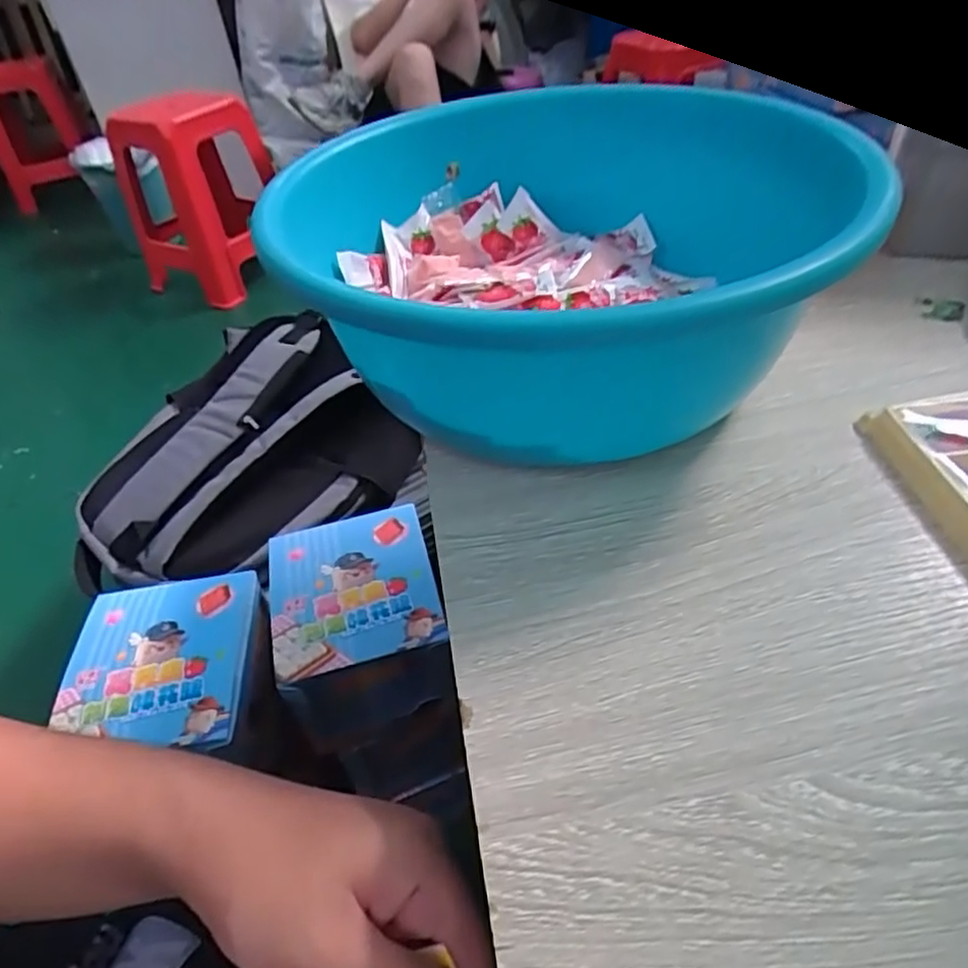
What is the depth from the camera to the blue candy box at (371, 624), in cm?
62.2
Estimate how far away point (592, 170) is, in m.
0.29
